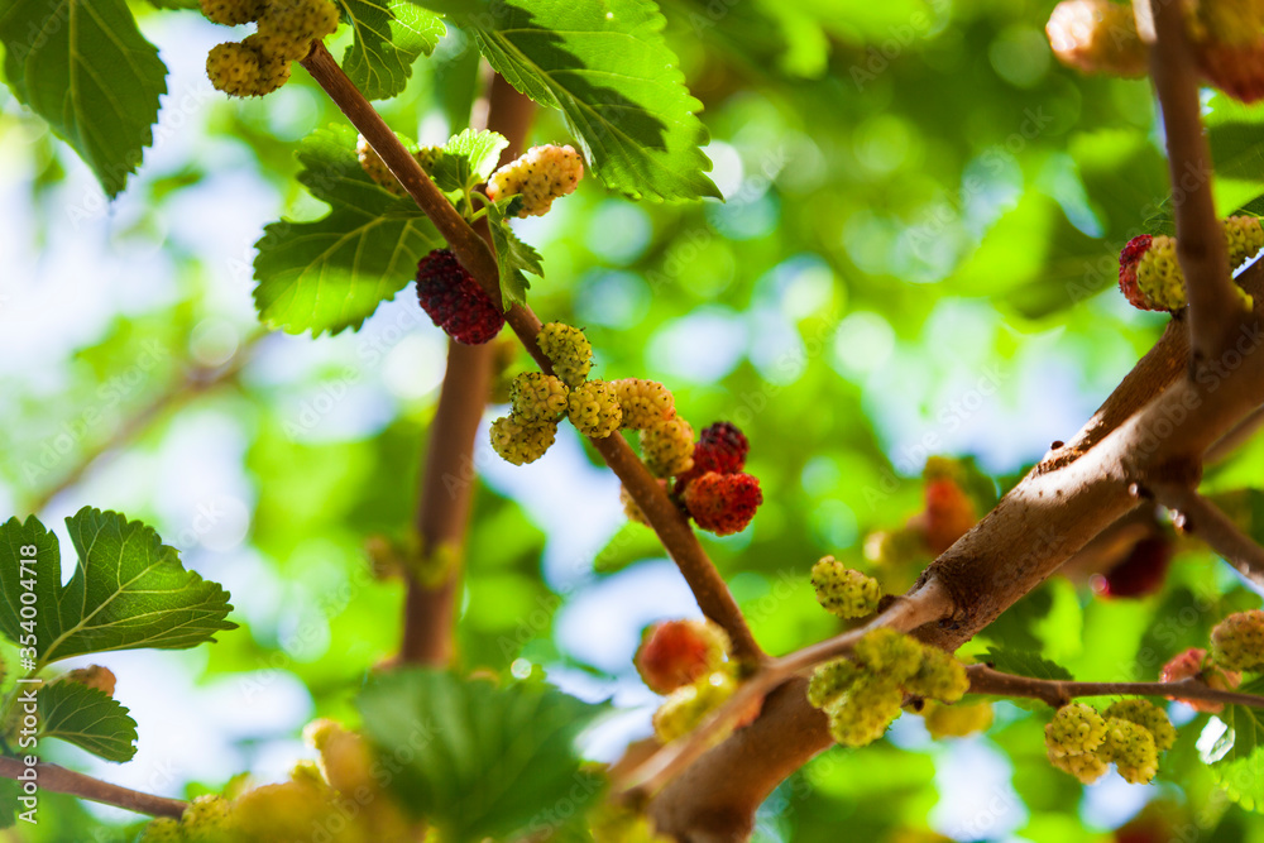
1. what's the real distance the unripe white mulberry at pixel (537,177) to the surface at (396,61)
4.0 cm.
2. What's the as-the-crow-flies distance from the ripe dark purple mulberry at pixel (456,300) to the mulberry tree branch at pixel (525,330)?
2.0 cm.
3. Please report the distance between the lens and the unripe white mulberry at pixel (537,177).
27.4 cm.
